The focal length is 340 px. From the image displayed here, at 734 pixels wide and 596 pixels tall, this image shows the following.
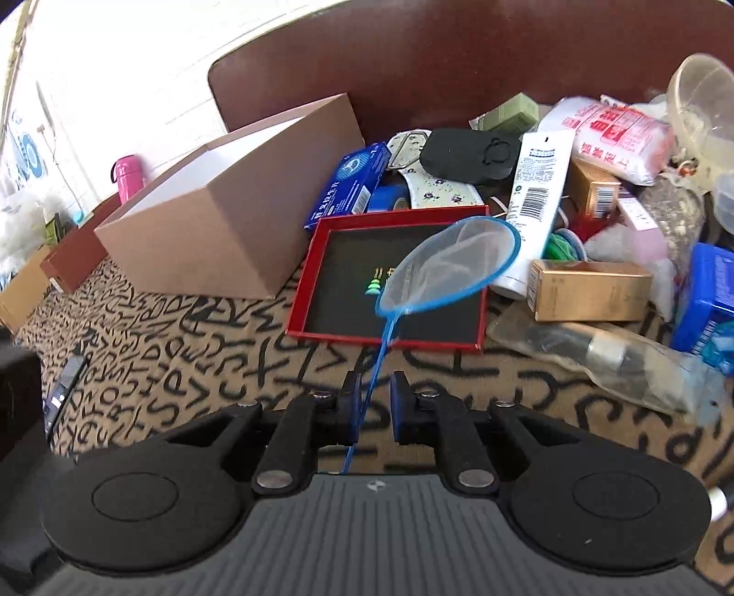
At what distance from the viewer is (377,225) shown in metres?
0.268

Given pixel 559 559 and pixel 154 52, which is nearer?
pixel 559 559

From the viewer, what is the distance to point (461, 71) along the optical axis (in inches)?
12.95

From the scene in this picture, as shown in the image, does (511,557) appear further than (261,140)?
No

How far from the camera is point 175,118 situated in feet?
1.668

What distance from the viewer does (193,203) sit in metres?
0.236

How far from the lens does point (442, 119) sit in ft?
1.254

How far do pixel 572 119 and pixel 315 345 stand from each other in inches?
10.49

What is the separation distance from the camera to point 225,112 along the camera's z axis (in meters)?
0.464

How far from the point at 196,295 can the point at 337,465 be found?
271 millimetres

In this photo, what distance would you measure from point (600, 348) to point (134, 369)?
40.4 centimetres

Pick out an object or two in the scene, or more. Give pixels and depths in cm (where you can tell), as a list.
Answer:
- open cardboard box (220,220): 24.1 cm
- flat red box (320,335): 23.4 cm
- white tube (536,196): 20.6 cm
- blue fish net (450,266)

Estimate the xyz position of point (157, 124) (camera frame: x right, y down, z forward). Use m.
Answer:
(-0.445, -0.350, 0.526)

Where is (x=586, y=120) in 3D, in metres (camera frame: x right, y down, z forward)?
(0.161, -0.136, 0.203)

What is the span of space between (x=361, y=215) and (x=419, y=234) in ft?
0.161

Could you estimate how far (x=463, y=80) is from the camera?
1.104 feet

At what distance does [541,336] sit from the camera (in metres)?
0.185

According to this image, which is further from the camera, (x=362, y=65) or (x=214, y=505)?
(x=362, y=65)
